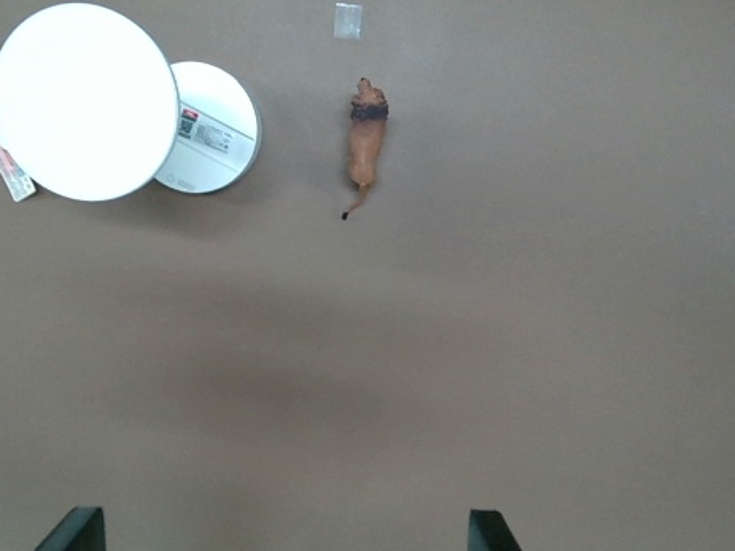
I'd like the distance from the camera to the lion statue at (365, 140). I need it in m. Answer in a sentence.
Along the camera's viewing axis, the lion statue at (365, 140) is 0.553 m out.
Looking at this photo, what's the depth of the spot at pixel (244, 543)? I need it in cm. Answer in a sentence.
Relative to the camera, the spot at pixel (244, 543) sits at a depth of 68.0 cm.
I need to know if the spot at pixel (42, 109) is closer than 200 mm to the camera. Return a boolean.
False
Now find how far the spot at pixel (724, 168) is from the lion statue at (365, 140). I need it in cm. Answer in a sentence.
The 3D distance between the lion statue at (365, 140) and the spot at pixel (724, 168) comes to 35.7 cm.
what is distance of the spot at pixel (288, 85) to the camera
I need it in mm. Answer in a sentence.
Measured from the camera, the spot at pixel (288, 85) is 584 mm away.
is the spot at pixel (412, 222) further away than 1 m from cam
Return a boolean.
False
